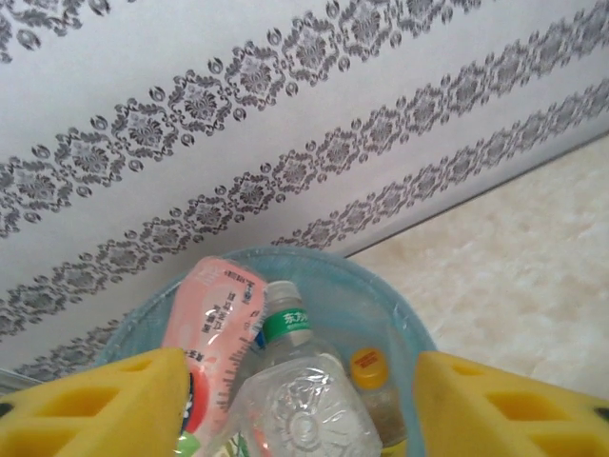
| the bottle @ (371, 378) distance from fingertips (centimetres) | 22.6 |
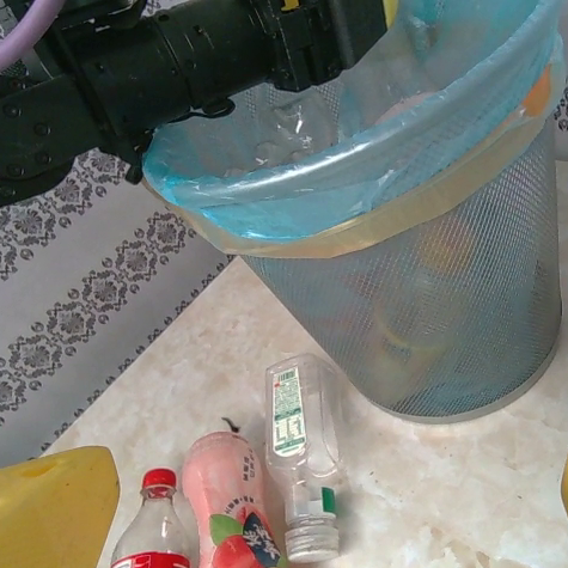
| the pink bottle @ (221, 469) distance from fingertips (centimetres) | 32.7 |
